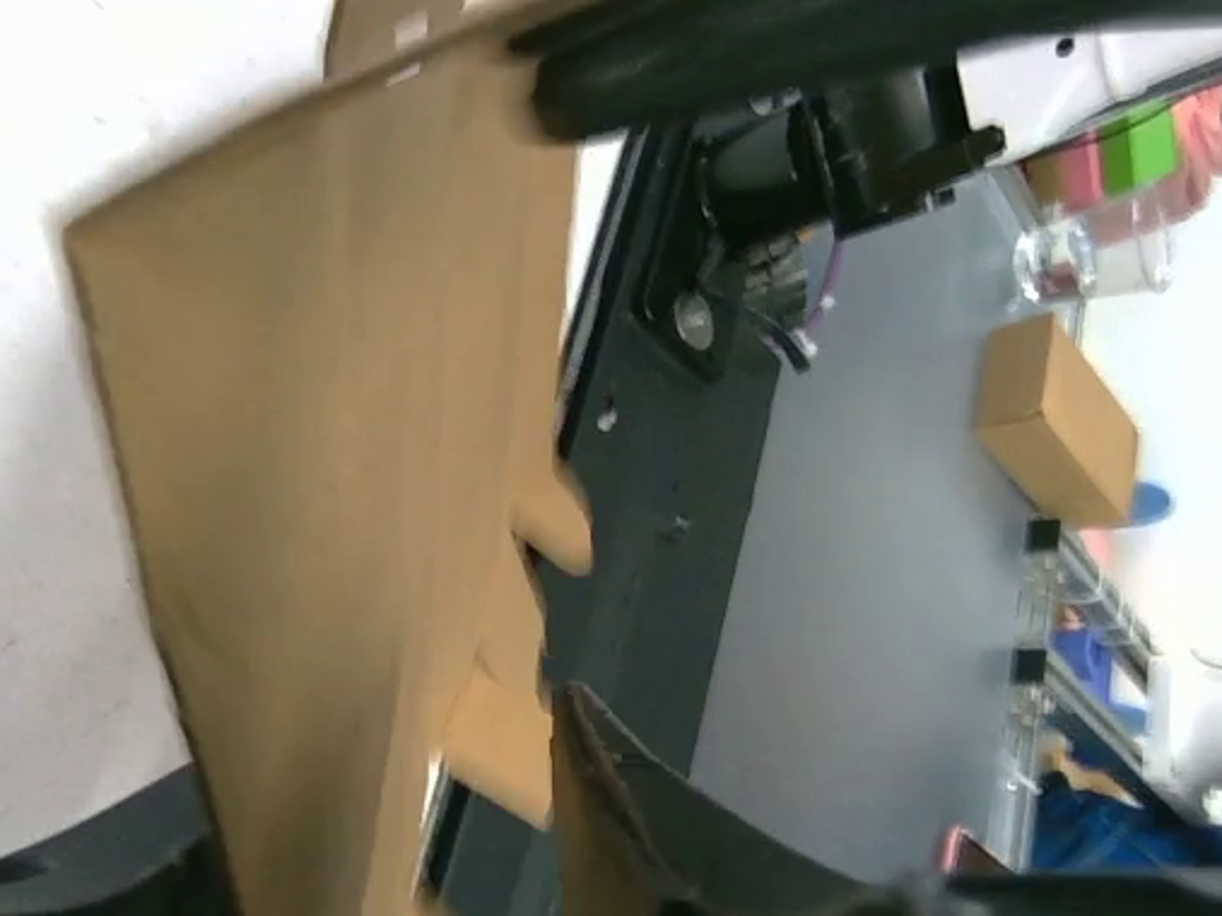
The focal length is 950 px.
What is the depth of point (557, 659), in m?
0.42
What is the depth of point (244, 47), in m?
0.34
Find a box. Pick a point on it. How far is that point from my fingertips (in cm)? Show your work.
Where the fingertips would meet: pixel (450, 698), depth ~ 14.9 cm
Box: pixel (1052, 423), depth ~ 70.1 cm
Ahead = object depth - fingertip depth = 70.1 - 14.9 = 55.2 cm
Right of the fingertips ~ 43.1 cm
Down from the fingertips ~ -14.1 cm
Distance = sqrt(ahead**2 + right**2 + down**2) = sqrt(55.2**2 + 43.1**2 + (-14.1)**2) = 71.4 cm
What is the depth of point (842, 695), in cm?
57.9
